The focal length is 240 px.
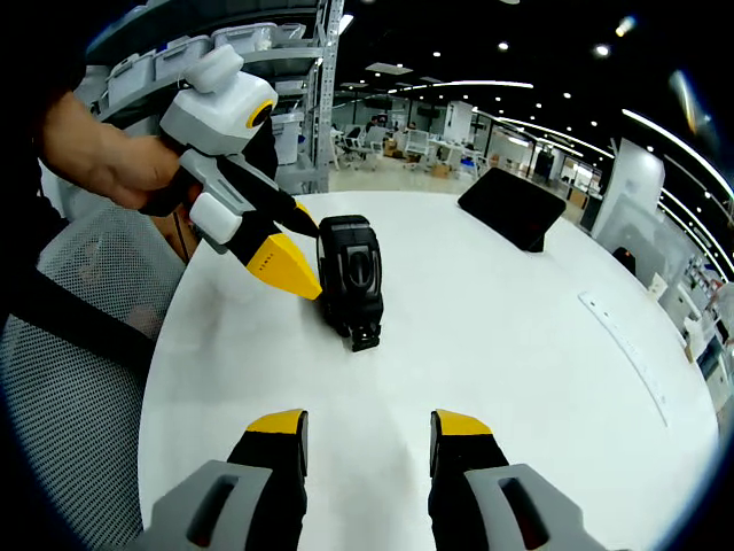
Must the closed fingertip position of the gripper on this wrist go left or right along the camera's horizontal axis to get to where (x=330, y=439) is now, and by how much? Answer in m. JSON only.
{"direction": "left", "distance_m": 0.030}

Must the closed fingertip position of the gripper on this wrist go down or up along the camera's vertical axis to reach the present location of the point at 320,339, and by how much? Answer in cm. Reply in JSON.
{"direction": "up", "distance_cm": 2.2}

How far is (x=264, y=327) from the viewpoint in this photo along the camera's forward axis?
205 millimetres

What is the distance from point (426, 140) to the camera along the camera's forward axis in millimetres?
3665

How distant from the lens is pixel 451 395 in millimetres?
170

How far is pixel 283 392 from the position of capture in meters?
0.160

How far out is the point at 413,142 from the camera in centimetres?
373.6

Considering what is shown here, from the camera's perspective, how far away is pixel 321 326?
214 mm

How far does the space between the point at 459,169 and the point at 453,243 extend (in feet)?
14.659

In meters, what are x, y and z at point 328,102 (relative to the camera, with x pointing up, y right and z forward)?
(0.691, -0.151, 0.675)

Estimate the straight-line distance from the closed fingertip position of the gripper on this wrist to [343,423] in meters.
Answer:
0.041

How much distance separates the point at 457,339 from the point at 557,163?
610.5cm

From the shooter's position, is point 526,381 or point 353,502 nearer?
point 353,502

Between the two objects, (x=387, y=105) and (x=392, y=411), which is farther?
(x=387, y=105)

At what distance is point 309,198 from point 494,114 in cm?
595.8

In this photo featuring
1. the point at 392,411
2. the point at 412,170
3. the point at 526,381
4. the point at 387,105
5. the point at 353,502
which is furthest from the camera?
the point at 387,105

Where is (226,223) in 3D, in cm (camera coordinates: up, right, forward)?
(3.9, -8.0, 11.4)

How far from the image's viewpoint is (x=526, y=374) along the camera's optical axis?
185 millimetres

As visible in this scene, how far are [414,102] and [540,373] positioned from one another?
6.187m

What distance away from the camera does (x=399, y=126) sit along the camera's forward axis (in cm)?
440.7

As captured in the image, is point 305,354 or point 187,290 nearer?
point 305,354

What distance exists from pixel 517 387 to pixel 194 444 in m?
0.262

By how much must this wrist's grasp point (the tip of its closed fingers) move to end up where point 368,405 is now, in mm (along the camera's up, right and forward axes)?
(-19, -5, 35)

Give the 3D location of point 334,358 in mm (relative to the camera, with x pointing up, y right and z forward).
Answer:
(-53, -29, 189)

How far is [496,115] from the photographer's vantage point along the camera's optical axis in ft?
12.743

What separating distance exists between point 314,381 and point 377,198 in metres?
0.431

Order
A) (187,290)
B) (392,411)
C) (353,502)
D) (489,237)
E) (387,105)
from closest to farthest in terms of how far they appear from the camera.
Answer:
1. (353,502)
2. (392,411)
3. (187,290)
4. (489,237)
5. (387,105)
